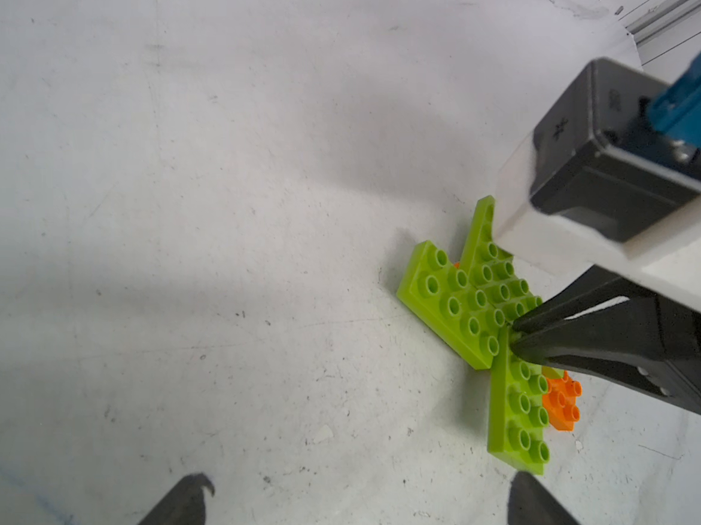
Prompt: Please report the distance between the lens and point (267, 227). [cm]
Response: 16.8 cm

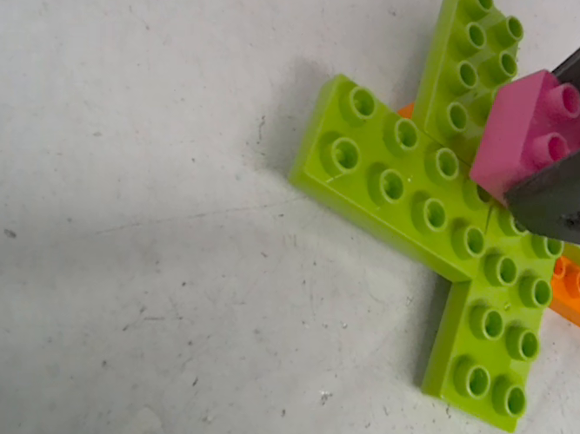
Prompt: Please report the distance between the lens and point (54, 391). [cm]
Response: 13.0 cm

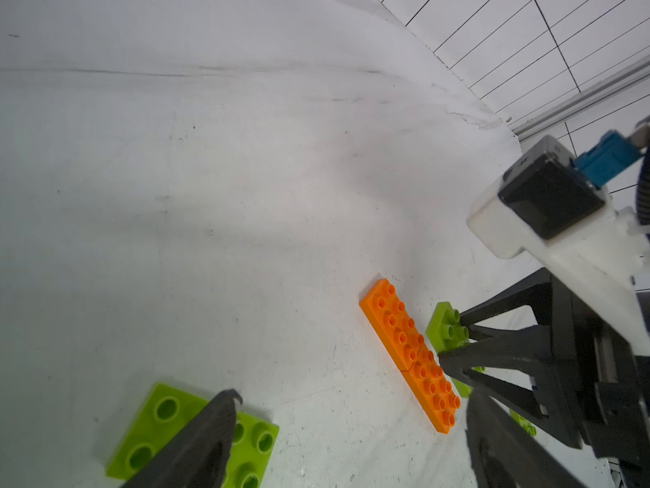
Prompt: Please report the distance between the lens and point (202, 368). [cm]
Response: 13.7 cm

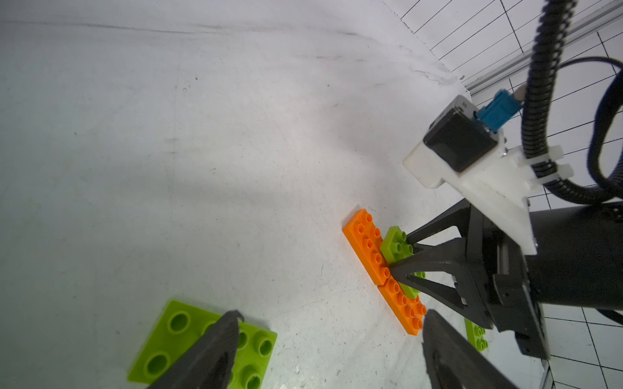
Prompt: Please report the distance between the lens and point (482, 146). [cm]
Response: 12.0 cm

